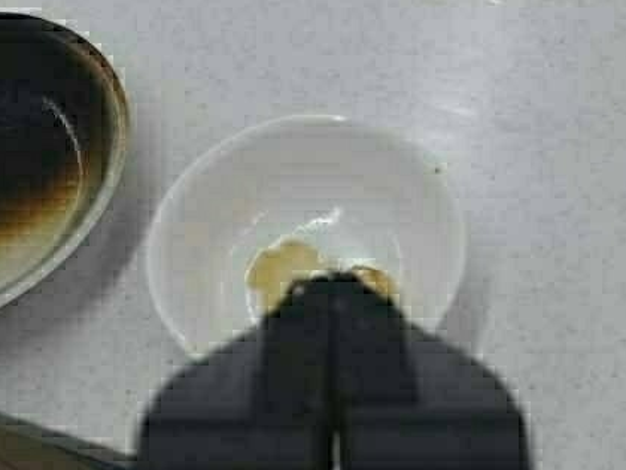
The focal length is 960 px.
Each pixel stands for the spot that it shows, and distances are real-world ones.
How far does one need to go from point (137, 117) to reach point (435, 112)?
15.9cm

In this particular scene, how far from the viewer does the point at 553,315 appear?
16.89 inches

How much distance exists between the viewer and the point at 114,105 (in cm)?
48.2

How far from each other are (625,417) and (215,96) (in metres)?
0.266

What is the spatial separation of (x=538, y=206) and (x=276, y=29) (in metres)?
0.180

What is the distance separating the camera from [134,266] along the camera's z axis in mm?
474

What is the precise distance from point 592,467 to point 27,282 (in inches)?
10.29

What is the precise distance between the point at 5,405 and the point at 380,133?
21.5cm

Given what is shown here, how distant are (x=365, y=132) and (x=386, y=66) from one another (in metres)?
0.072

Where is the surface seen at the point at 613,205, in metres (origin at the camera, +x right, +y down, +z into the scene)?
(0.144, -0.014, 0.452)

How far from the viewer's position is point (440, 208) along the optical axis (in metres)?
0.432

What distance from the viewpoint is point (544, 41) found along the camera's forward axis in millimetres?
507

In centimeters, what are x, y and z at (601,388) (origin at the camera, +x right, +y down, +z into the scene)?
(12.5, 6.7, 41.0)

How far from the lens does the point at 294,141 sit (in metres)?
0.461

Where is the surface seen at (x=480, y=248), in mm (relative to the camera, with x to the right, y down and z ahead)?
(79, 6, 451)

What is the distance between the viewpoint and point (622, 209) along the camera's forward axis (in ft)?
1.476

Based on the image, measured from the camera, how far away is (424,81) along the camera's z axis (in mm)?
503

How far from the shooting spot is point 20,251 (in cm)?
48.3
